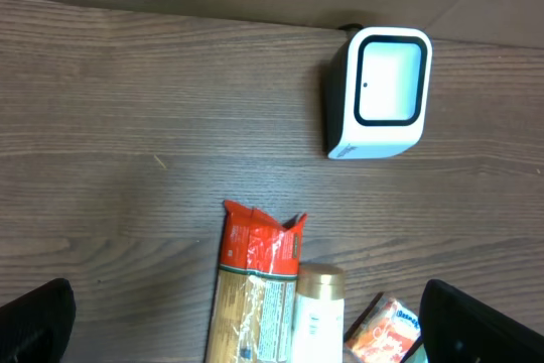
To line up with the small white box located at (376, 90), the gripper must shift right.
The axial distance from the jaws to the small white box located at (376, 90) is 25.7cm.
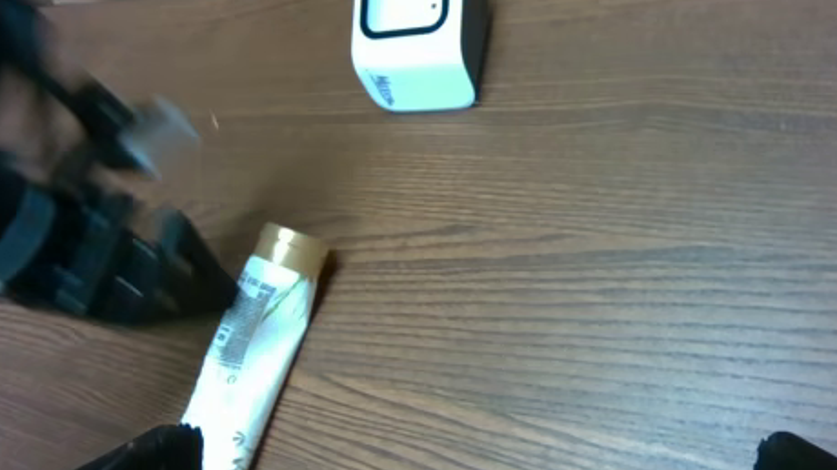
To line up with the tube located at (266, 319), the gripper must shift left.
The axial distance from the jaws to the tube located at (266, 319) is 27.6cm.
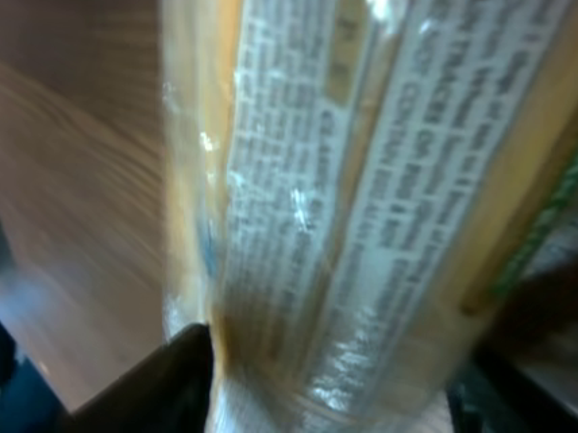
To line up with the package located at (405, 87), the gripper must shift right.
